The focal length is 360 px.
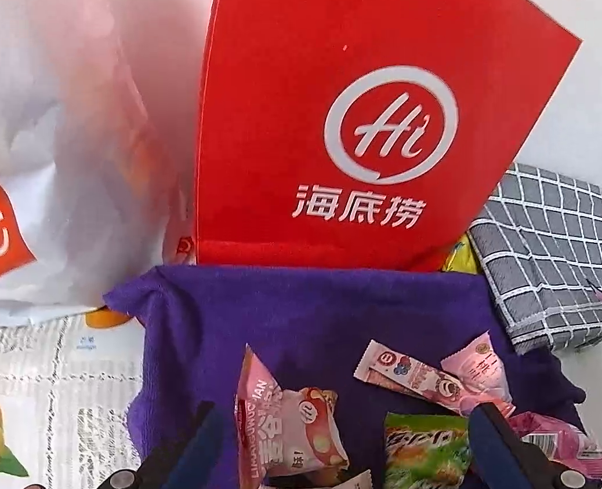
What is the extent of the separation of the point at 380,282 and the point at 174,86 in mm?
240

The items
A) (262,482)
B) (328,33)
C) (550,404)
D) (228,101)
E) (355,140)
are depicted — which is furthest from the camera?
(550,404)

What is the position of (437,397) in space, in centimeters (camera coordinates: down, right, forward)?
(10.6, 9.5, 22.0)

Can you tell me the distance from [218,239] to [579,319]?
353mm

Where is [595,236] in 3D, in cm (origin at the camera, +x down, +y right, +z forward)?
(-3.5, 43.2, 40.0)

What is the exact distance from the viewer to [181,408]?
191mm

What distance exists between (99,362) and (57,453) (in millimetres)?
72

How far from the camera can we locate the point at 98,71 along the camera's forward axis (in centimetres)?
15.7

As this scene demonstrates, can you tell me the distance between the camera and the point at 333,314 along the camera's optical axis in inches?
10.87

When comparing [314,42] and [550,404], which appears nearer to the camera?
[314,42]

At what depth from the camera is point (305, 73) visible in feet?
0.57

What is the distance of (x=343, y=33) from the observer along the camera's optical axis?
0.521 ft

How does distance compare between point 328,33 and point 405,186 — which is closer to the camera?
point 328,33

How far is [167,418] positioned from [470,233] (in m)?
0.30

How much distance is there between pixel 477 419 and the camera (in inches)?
3.61

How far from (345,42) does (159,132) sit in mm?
197

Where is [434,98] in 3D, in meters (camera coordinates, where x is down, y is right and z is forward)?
(-0.091, 0.075, 0.191)

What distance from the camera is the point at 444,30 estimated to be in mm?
160

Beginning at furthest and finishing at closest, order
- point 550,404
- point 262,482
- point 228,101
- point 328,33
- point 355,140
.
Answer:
point 550,404, point 355,140, point 228,101, point 328,33, point 262,482

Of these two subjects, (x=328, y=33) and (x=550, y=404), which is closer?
(x=328, y=33)

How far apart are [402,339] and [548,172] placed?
13.15 inches

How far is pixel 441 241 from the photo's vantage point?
0.29 meters

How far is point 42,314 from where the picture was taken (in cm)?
21.9
